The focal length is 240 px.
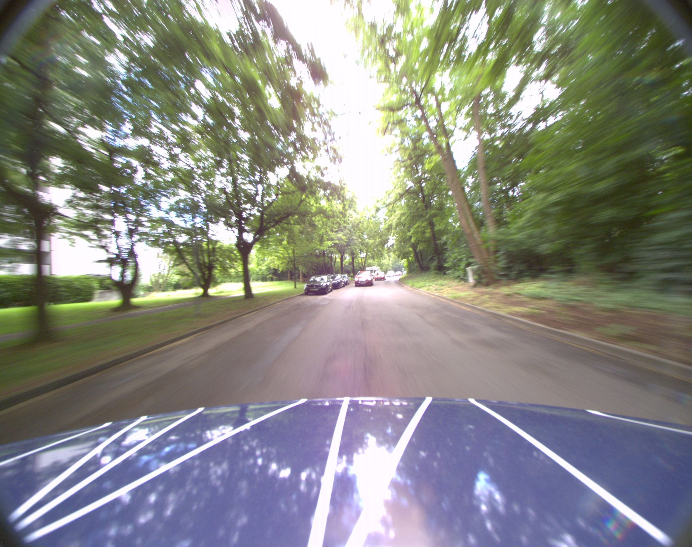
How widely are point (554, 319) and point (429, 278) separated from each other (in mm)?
18729

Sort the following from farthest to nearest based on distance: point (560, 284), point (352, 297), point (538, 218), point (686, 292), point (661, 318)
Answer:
1. point (352, 297)
2. point (560, 284)
3. point (538, 218)
4. point (686, 292)
5. point (661, 318)

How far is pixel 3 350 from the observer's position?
6.67 meters

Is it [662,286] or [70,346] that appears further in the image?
[70,346]

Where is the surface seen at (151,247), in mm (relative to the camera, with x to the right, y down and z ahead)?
(-16766, -2430, 20810)

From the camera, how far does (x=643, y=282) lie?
213 inches

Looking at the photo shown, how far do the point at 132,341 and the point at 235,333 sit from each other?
8.07 ft

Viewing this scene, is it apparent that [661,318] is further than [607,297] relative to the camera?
No

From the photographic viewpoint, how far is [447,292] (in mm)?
14266

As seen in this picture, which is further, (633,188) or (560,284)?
(560,284)

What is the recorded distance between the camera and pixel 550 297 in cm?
748

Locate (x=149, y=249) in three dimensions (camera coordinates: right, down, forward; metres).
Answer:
(-17.44, -2.33, 21.40)

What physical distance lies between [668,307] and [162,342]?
11285mm

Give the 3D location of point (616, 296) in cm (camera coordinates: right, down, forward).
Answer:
(679, 51, 612)

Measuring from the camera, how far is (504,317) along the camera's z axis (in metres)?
7.21

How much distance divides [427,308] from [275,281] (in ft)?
130

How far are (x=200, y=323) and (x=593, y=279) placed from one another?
1249 centimetres

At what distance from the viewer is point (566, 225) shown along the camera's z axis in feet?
24.8

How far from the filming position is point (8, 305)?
17.7 m

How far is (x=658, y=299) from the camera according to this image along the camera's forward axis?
17.1ft

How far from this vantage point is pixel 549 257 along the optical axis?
31.3ft

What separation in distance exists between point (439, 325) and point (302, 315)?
5.23 metres

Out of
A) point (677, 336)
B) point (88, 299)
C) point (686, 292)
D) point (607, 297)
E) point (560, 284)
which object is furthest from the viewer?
point (88, 299)
